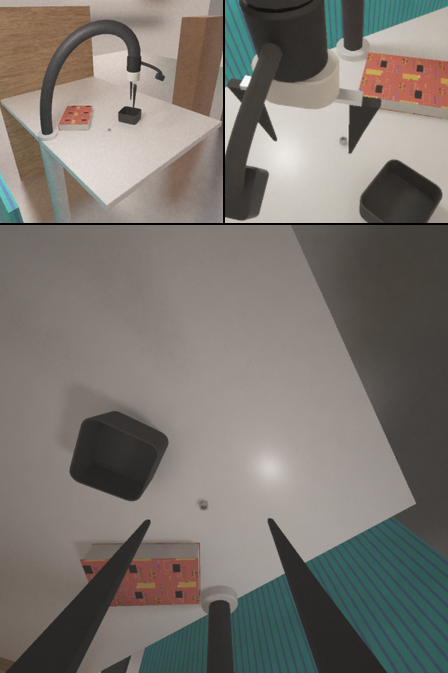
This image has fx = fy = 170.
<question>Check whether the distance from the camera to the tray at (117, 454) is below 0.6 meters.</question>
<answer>Yes.</answer>
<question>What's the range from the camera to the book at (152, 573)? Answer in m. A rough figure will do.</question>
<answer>0.33</answer>
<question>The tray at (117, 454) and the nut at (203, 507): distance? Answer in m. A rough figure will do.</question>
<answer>0.17</answer>
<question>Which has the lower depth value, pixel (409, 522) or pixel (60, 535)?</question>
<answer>pixel (60, 535)</answer>
